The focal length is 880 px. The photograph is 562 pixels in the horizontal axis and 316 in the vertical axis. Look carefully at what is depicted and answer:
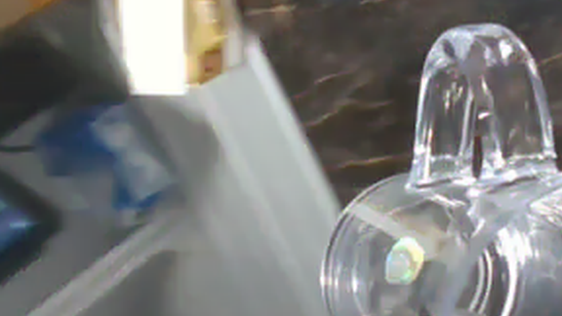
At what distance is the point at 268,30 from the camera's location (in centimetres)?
55.1

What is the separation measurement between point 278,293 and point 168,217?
0.355 feet

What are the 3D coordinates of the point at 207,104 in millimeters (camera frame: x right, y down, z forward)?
(-51, -37, 609)

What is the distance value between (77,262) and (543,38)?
0.497 meters

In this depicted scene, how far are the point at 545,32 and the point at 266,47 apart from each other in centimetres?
18.1

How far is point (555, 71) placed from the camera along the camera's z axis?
17.78 inches

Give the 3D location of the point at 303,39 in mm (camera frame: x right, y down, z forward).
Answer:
(14, -72, 539)

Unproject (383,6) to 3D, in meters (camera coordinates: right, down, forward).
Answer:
(0.058, -0.085, 0.496)

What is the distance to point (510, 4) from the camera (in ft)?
1.479

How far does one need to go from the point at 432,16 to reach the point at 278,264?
0.235 m

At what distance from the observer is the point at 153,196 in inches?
27.11

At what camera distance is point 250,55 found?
1.861 ft

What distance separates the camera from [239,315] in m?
0.685

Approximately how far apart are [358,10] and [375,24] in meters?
0.013

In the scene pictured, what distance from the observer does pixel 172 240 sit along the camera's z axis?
700mm

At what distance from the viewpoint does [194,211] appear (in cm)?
66.5

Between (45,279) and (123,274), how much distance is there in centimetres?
11.2

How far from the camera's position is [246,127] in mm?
596
